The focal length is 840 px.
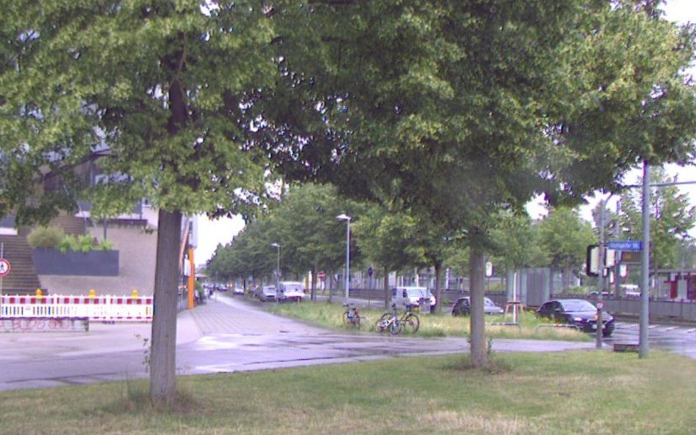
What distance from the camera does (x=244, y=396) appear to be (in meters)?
12.2

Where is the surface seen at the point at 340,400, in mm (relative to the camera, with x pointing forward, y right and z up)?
(12002, -130, -2517)

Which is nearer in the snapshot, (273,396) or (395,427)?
(395,427)

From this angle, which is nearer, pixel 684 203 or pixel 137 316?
pixel 137 316

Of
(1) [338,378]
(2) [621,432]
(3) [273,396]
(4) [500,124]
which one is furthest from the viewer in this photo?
(1) [338,378]

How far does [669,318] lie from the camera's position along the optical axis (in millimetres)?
45363

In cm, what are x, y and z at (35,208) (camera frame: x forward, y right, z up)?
(905, -352, 12)

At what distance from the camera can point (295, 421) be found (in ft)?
32.6

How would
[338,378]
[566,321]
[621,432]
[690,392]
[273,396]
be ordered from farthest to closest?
1. [566,321]
2. [338,378]
3. [690,392]
4. [273,396]
5. [621,432]

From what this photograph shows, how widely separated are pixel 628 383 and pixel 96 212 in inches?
389

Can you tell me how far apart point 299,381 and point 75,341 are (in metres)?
10.3

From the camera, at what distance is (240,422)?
952 cm

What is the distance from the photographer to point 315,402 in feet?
39.1

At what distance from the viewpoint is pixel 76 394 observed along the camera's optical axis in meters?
11.4

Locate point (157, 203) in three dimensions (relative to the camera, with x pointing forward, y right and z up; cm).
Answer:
(746, -173, 13)

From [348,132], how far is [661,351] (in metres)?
16.6

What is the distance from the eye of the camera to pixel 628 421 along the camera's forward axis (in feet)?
32.2

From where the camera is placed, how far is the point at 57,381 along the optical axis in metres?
13.0

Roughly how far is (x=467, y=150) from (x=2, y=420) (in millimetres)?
6485

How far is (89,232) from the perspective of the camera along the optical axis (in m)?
38.0

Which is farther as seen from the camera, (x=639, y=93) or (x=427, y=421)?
(x=639, y=93)

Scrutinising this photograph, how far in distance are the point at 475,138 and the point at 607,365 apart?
9793 mm

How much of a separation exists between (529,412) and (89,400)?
227 inches
